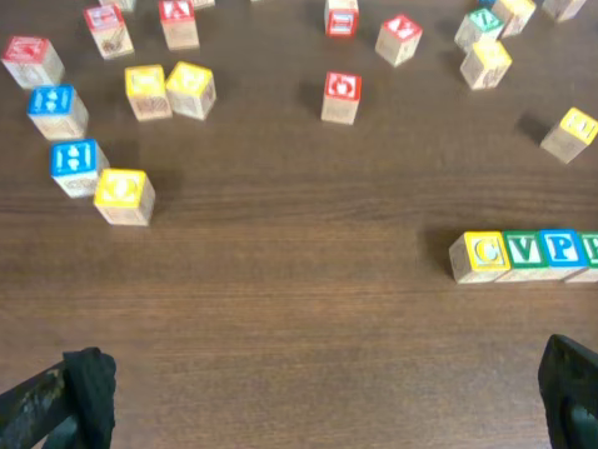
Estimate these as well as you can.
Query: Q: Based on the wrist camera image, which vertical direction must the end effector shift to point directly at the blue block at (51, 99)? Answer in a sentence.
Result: I'd say up.
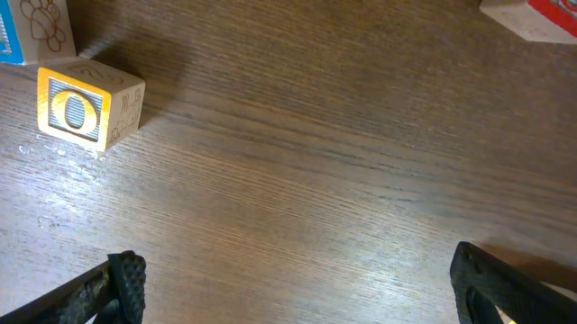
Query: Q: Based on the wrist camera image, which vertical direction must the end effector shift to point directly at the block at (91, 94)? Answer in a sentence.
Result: I'd say up.
